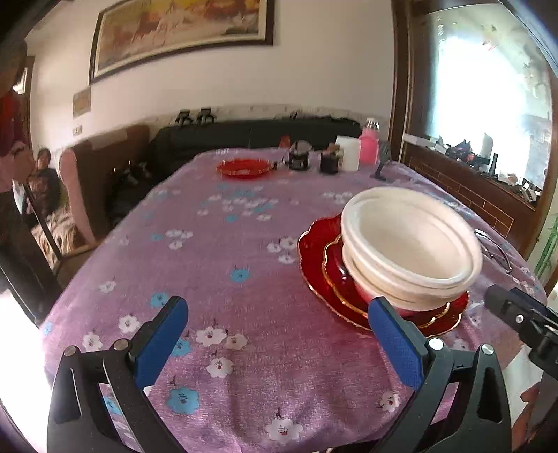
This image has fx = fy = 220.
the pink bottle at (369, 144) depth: 715 mm
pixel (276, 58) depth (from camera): 1382 mm
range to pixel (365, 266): 148 mm
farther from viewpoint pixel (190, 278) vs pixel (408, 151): Pixel (408, 151)
